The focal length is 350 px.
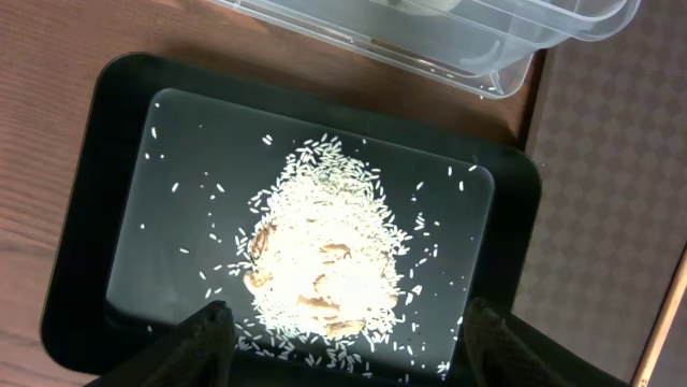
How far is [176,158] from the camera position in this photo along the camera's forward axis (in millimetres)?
235

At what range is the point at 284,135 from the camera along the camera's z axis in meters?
0.239

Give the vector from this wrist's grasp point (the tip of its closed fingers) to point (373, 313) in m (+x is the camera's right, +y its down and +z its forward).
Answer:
(0.020, 0.050, 0.151)

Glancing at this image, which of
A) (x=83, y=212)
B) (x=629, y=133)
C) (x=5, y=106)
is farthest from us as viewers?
(x=629, y=133)

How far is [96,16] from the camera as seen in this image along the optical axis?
23.2 centimetres

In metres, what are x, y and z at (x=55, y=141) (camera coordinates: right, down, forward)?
(-0.196, -0.036, 0.232)

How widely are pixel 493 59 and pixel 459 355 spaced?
8.32 inches

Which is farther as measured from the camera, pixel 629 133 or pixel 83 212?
pixel 629 133

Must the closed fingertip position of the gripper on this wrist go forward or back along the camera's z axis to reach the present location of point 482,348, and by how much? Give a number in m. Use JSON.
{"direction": "back", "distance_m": 0.019}

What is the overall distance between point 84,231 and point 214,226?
74 millimetres

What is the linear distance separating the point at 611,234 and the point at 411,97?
0.183m

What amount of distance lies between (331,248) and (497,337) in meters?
0.174

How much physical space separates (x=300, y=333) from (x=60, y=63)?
24.4 centimetres

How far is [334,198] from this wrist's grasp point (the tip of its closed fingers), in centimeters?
14.9

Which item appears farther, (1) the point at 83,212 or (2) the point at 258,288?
(2) the point at 258,288

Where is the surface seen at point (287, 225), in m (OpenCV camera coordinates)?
(-0.040, 0.021, 0.239)

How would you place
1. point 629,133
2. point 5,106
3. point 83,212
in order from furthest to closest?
point 629,133
point 5,106
point 83,212

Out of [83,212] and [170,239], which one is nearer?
[83,212]

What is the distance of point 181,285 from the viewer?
9.36 inches

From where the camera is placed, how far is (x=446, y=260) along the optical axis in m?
0.250

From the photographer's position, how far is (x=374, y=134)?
9.41 inches

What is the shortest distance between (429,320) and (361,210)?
0.095 metres

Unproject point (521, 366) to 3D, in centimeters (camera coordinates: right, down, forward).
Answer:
(3.1, 3.1, 6.2)

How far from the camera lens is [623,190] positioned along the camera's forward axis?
25.9 centimetres

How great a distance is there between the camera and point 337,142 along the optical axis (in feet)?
0.792

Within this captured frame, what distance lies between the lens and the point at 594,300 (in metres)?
0.260

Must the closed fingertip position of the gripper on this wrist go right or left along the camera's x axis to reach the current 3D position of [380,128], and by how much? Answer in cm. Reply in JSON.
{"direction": "right", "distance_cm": 2.4}
